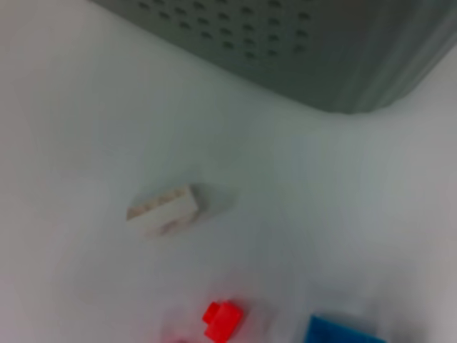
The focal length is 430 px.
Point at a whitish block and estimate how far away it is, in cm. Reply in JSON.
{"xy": [173, 210], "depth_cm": 20.4}
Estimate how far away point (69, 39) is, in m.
0.237
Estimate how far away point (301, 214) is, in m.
0.208
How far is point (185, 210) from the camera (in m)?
0.203
